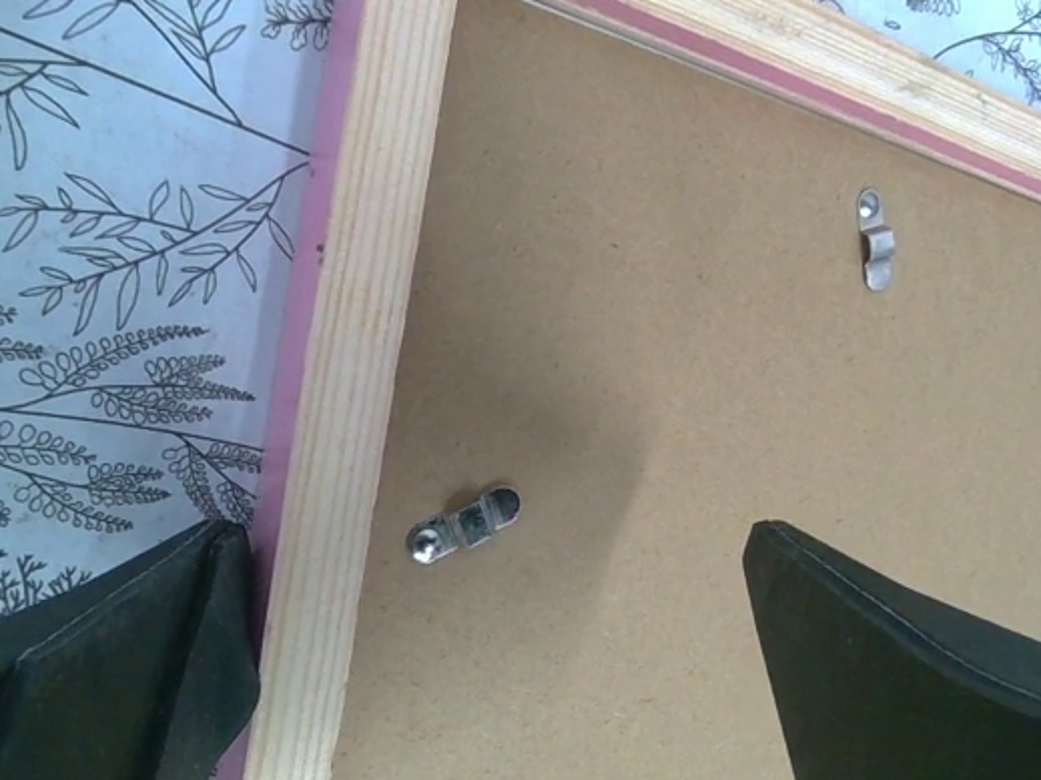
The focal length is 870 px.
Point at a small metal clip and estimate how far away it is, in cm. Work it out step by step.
Pixel: (462, 528)
Opposite edges: (409, 552), (518, 501)
Span in pixels = sqrt((518 - 409)**2 + (552 - 501)**2) = 120 px
Real span ~ 2.5 cm
Depth = focal length * real span / span in pixels = 870 * 2.5 / 120 = 18.1 cm
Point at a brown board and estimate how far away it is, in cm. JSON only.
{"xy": [999, 422], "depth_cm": 24.3}
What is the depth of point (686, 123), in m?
0.182
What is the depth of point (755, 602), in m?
0.143
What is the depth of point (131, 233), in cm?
13.9
